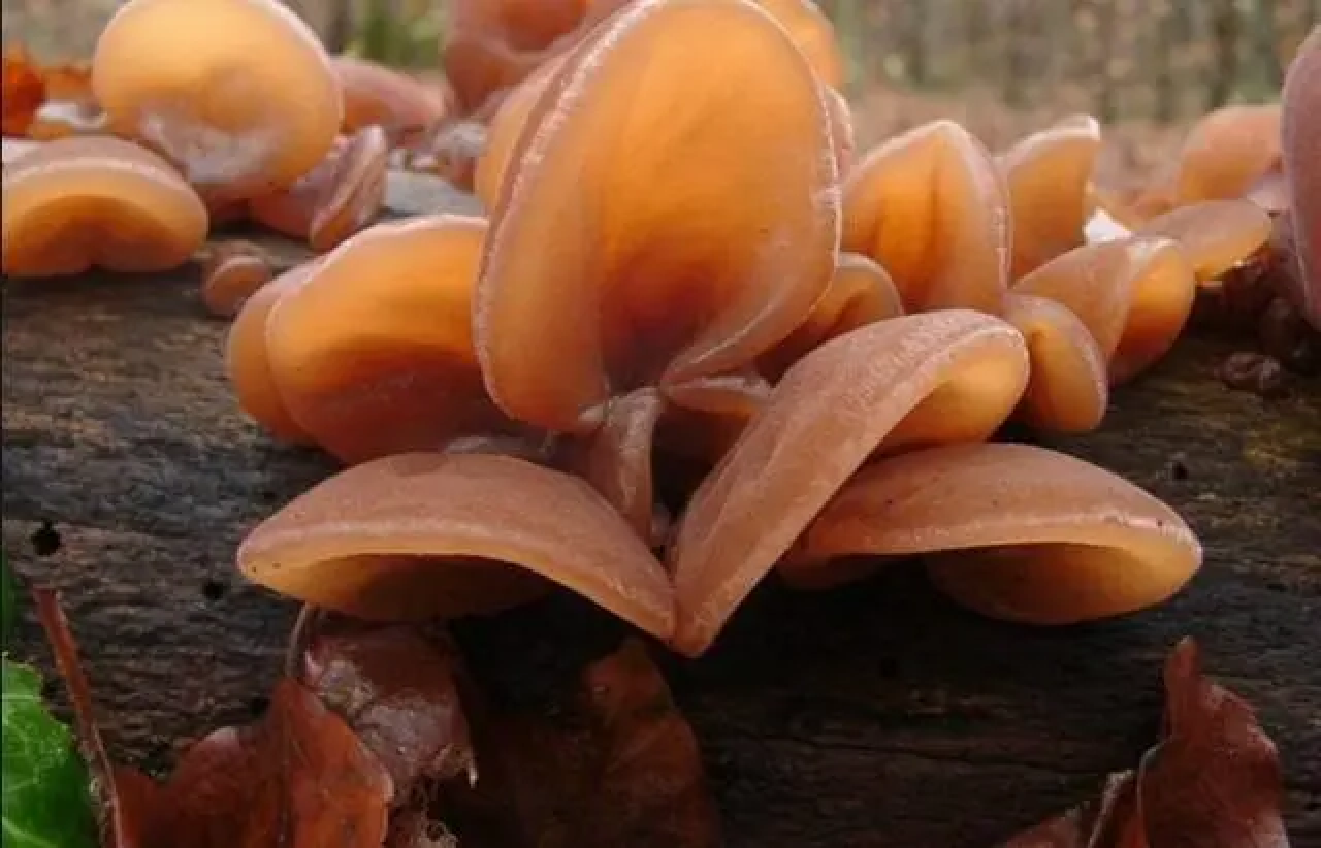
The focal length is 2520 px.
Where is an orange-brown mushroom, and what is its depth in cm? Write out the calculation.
Location: (453, 543)
Edges: (250, 535), (659, 564)
Span in the image = √((659 − 250)² + (564 − 535)²) = 410 px
Physical span ≈ 3.8 cm
Depth = focal length × physical span ÷ span in the image = 2520 × 3.8 ÷ 410 = 23.4 cm
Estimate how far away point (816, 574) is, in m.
0.25
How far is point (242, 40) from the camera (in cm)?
29.6
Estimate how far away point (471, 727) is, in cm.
25.5
